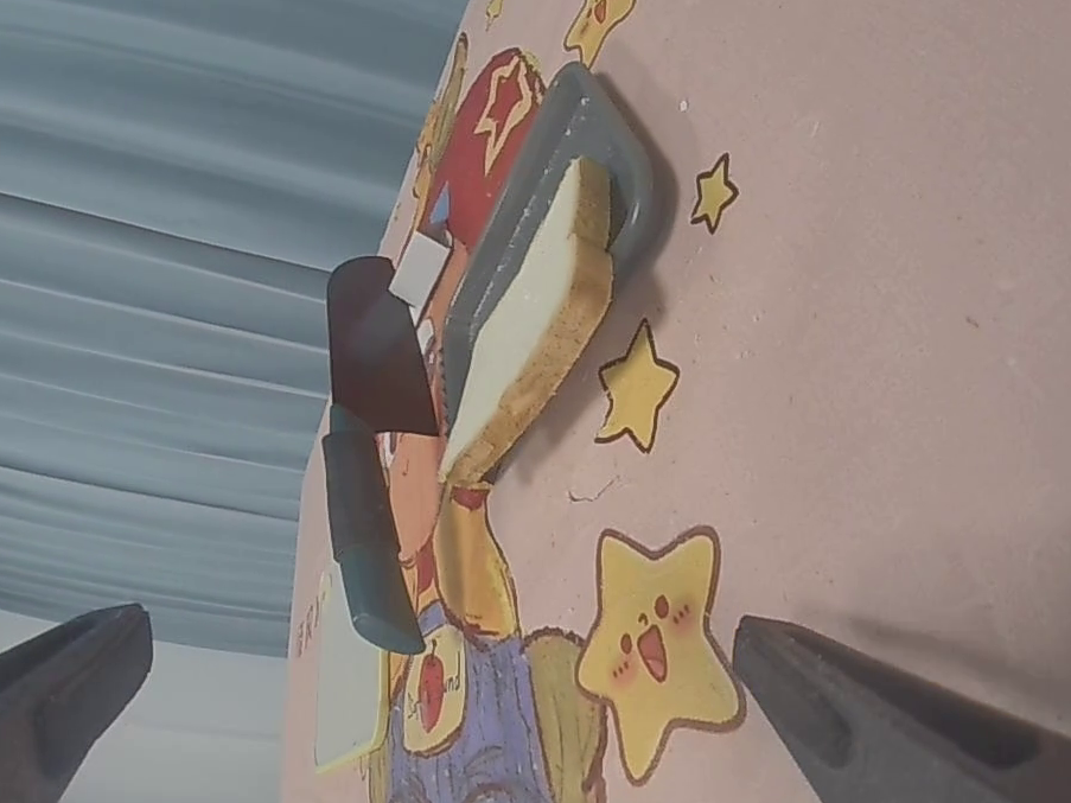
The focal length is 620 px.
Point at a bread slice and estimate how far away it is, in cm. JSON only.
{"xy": [554, 305], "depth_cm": 16.4}
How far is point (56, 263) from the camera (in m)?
1.238
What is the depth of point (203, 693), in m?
3.113
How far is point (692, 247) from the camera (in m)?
0.157
